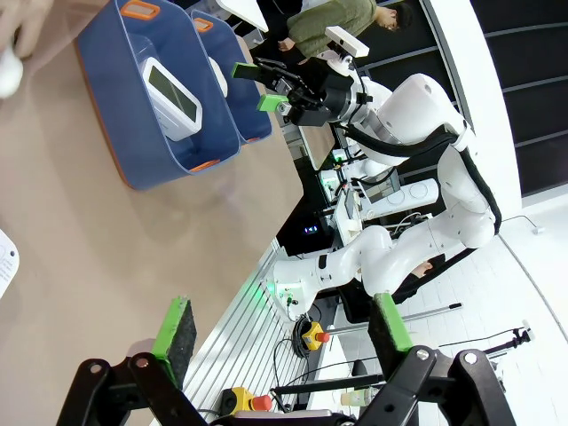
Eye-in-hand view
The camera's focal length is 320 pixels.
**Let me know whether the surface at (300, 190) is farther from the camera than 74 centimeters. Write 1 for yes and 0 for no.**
1

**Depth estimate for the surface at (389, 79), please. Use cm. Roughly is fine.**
approx. 331 centimeters

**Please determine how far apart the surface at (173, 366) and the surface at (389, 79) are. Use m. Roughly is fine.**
approx. 3.81 meters

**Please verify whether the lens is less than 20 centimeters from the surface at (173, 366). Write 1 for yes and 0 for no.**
1

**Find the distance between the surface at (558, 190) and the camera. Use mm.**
approx. 3056 millimeters

